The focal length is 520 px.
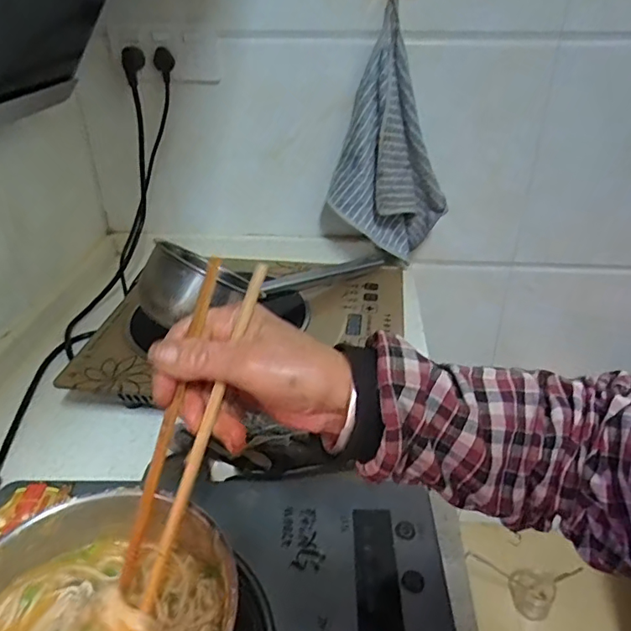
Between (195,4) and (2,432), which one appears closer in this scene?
(2,432)

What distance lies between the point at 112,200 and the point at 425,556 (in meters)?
0.90

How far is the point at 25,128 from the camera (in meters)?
0.81

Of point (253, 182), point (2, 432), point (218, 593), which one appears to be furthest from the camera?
point (253, 182)

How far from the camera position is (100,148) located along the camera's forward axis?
0.97 meters

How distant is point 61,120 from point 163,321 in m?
0.51

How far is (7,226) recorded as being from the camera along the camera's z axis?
78.0cm

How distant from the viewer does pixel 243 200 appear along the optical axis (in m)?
1.01

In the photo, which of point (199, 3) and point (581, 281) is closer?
point (199, 3)

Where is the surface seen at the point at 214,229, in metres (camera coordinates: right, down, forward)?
(-0.200, -0.171, 1.037)

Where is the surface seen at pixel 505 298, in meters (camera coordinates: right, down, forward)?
(0.400, -0.036, 1.097)

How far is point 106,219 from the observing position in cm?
105.9

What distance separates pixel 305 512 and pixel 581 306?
87.1cm

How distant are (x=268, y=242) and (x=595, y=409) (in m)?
0.79

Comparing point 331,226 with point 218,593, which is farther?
point 331,226

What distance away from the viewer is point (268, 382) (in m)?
0.29

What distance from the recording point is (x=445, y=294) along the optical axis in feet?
3.63

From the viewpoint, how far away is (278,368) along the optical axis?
0.963 feet

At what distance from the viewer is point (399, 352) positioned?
0.31m

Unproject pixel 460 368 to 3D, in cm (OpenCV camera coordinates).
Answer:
(9.3, 3.4, 33.4)

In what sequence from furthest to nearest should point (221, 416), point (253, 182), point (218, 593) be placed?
point (253, 182), point (218, 593), point (221, 416)

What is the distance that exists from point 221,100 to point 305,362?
0.76 meters

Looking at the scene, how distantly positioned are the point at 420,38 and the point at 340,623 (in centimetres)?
88.9
